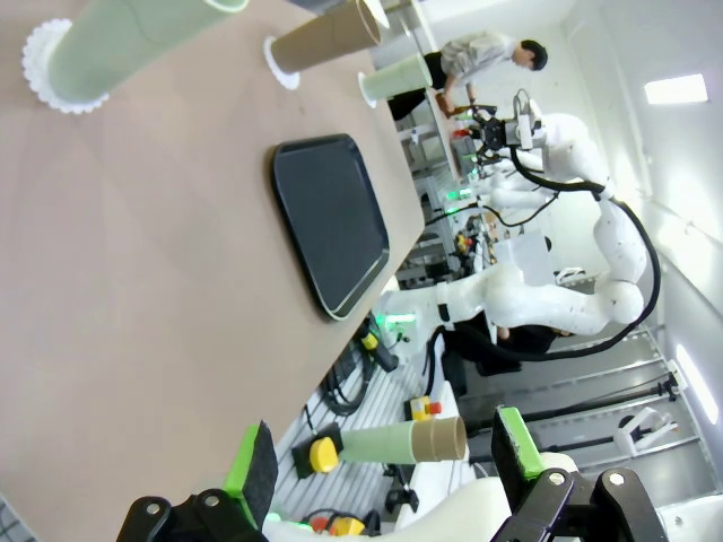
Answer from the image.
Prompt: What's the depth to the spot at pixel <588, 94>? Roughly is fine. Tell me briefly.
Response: Roughly 4030 millimetres.

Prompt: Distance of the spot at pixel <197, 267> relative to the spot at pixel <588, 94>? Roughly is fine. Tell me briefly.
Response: About 5127 millimetres.

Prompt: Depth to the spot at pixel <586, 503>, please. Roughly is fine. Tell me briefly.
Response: It's about 81 millimetres away.

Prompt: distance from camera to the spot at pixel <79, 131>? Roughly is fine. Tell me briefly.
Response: The depth is 264 millimetres.

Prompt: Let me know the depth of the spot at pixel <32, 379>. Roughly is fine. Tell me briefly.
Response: 202 millimetres.

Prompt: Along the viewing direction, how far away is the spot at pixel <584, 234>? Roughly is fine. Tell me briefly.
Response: It's about 4336 millimetres away.

